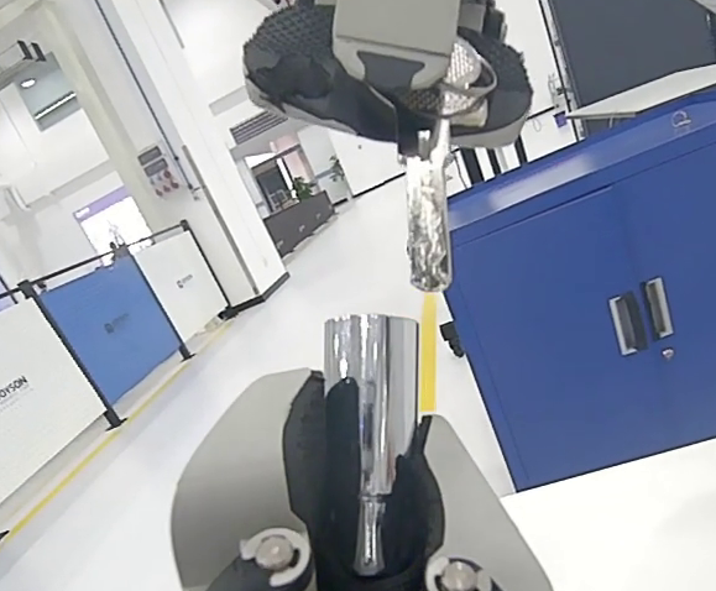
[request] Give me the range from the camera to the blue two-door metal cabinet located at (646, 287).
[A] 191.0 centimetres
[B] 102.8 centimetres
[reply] B
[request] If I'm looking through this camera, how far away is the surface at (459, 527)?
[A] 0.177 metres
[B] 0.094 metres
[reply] B
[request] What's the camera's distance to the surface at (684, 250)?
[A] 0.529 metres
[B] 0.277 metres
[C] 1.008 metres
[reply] C
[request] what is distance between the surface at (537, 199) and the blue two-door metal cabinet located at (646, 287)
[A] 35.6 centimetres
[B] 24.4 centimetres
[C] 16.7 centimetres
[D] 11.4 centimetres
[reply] B
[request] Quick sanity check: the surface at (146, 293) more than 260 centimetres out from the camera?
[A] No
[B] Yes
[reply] B
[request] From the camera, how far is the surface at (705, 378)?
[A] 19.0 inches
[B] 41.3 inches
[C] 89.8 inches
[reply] B
